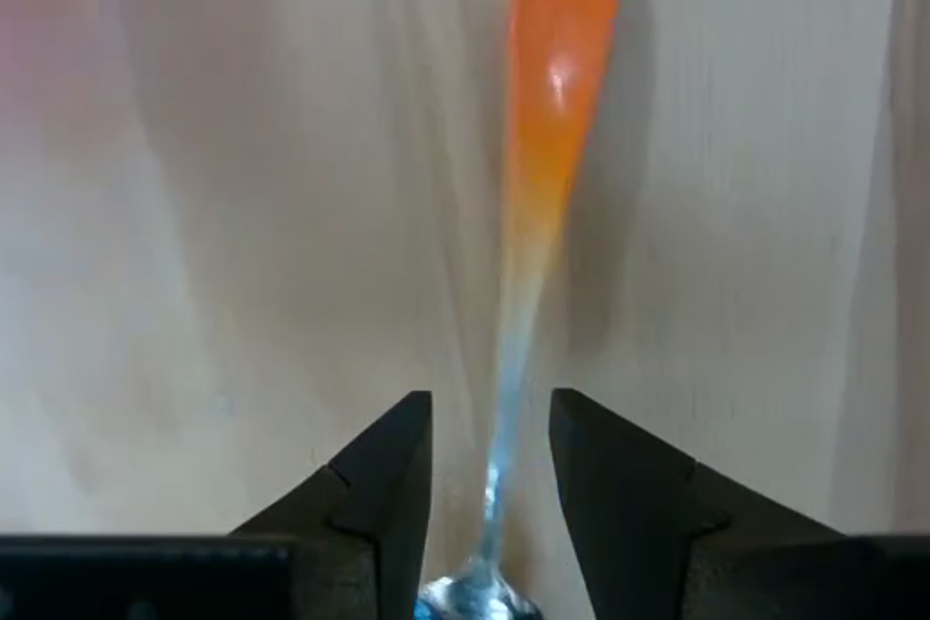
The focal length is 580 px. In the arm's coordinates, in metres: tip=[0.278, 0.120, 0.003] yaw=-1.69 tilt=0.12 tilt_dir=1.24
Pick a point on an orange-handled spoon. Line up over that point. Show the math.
Orange-handled spoon: at (559, 17)
Where the gripper would land: (502, 397)
Error right in the image ~ 0.009 m
Error up in the image ~ 0.070 m
Image right, in the arm's axes = (cos(yaw), sin(yaw)) = (cos(-1.69), sin(-1.69)) = (-0.119, -0.993)
Image up, in the arm's axes = (-sin(yaw), cos(yaw)) = (0.993, -0.119)
Move = error right * image right + error up * image up = 0.009 * (-0.119, -0.993) + 0.070 * (0.993, -0.119) = (0.068, -0.017) m
New position = tip + move = (0.278, 0.120) + (0.068, -0.017) = (0.346, 0.103) m
Distance to move = sqrt(0.068**2 + (-0.017)**2) = 0.070 m
Already lined up (within 0.02 m)? 0.070 >= 0.02, so no
